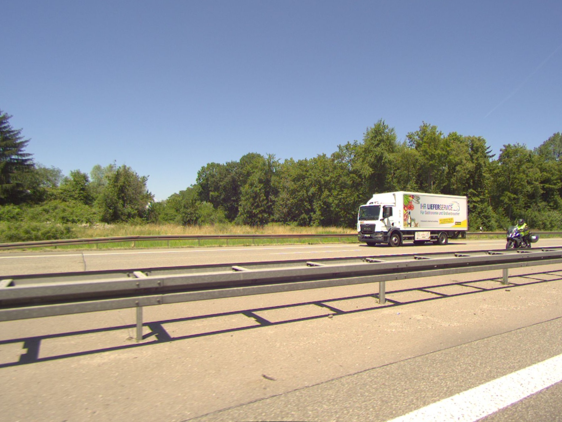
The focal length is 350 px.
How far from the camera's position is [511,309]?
5.64m

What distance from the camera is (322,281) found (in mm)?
4940

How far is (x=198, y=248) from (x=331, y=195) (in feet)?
154

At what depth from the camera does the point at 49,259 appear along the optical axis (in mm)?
12547

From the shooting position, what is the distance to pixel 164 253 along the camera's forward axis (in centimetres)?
1516

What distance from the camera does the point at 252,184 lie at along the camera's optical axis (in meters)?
72.7

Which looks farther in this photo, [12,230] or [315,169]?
[315,169]

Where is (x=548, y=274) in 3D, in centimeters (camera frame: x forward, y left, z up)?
(910, -706, -159)

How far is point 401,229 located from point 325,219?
48.5m

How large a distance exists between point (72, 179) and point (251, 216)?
32.2m

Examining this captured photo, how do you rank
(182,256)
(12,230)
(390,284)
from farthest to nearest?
(12,230)
(182,256)
(390,284)

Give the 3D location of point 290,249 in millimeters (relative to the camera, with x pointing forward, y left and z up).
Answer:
(17553, -485, -1855)

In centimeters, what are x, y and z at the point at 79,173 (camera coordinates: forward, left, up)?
(5614, 3271, 588)

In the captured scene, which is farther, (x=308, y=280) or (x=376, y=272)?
(x=376, y=272)

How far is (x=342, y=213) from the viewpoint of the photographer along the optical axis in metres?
60.9

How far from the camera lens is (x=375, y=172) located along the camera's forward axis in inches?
2203

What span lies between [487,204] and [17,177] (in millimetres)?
80574

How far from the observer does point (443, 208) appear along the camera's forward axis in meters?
25.8

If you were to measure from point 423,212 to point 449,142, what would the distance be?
3751 centimetres

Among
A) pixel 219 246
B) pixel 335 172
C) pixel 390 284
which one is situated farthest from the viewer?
pixel 335 172

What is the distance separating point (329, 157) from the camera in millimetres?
70700

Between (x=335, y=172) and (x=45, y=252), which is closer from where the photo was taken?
(x=45, y=252)

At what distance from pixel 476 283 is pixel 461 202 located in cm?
2174
